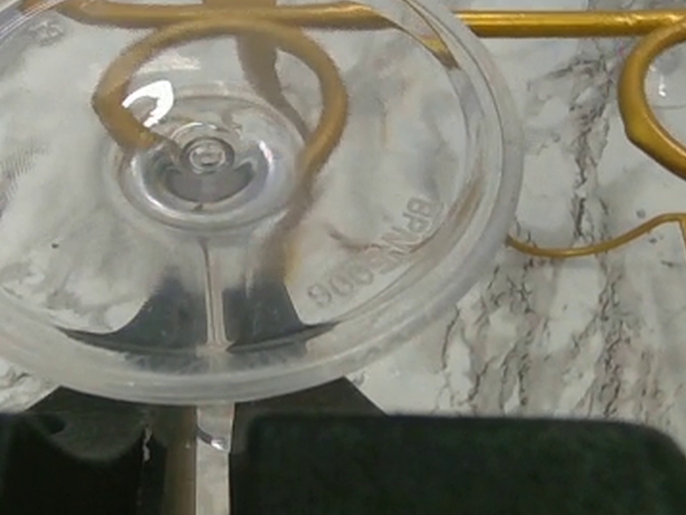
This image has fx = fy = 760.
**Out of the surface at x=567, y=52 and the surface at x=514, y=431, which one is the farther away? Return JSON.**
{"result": "surface at x=567, y=52"}

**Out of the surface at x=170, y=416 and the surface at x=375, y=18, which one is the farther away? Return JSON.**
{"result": "surface at x=375, y=18"}

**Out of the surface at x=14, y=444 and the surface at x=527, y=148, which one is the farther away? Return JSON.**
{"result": "surface at x=527, y=148"}

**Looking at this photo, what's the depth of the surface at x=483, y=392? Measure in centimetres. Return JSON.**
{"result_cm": 43.6}

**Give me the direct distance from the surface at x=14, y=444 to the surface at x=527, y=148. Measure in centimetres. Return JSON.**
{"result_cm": 50.0}

